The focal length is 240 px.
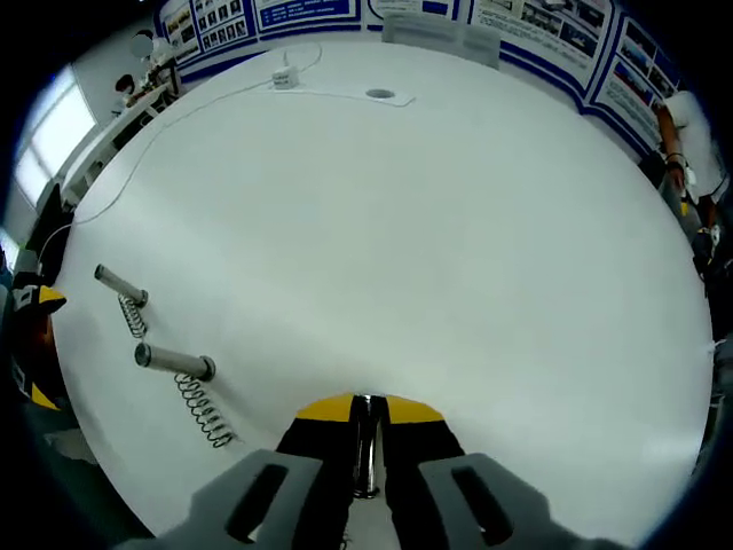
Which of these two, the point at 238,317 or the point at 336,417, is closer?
the point at 336,417

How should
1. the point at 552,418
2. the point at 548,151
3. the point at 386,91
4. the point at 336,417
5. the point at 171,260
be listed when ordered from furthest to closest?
the point at 386,91 > the point at 548,151 > the point at 171,260 > the point at 552,418 > the point at 336,417

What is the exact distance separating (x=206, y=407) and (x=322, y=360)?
86mm

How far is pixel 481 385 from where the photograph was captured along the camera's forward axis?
12.4 centimetres

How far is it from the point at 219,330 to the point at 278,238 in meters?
0.08

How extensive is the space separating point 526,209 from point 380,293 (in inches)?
6.32

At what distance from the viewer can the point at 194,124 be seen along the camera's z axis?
268 mm

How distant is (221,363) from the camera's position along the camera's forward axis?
0.12m

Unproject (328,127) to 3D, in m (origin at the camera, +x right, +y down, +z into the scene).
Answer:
(-0.047, -0.172, 0.225)

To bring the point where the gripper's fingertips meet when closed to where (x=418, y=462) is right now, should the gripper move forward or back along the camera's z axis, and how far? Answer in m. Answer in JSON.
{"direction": "back", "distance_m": 0.071}

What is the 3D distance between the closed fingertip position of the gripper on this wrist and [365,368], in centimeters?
1.6

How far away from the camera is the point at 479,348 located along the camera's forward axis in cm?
13.3

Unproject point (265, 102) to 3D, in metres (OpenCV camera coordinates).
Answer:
(-0.164, -0.280, 0.271)

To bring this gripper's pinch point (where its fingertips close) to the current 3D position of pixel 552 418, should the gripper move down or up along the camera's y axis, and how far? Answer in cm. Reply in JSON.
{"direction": "down", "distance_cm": 3.1}

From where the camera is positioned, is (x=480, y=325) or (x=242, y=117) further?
(x=242, y=117)

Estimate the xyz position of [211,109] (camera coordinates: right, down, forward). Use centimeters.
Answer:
(-29.8, -32.5, 28.8)

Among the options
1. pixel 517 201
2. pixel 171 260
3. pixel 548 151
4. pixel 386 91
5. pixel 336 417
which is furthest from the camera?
pixel 386 91

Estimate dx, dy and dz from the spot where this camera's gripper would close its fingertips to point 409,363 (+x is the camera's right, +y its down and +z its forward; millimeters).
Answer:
(18, -16, 4)

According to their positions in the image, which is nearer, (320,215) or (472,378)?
(472,378)

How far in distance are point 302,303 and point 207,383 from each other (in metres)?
0.09

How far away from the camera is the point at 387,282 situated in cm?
15.0

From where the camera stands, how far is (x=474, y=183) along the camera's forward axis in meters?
0.19

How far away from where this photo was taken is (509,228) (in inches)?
6.75

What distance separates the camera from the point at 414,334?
5.39 inches

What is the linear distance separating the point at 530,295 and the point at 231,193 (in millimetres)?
261

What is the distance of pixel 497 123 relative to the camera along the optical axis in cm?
25.5
